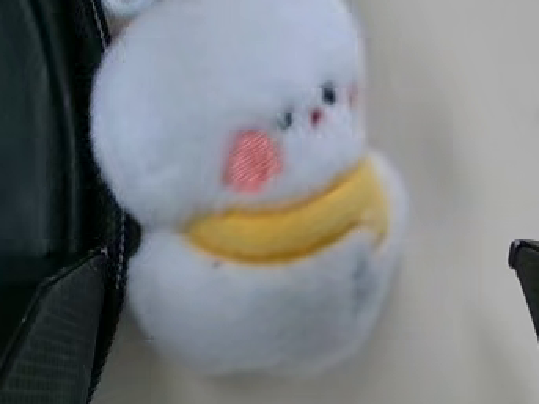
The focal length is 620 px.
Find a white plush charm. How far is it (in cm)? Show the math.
Location: (252, 183)
Edge pixels: (119, 202), (367, 145)
Span in the image = sqrt((367 - 119)**2 + (202 - 145)**2) = 254 px
Real span ~ 3.9 cm
Depth = focal length * real span / span in the image = 620 * 3.9 / 254 = 9.5 cm
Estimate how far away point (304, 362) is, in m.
0.107
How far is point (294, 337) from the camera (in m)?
0.100
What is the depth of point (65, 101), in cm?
10.5
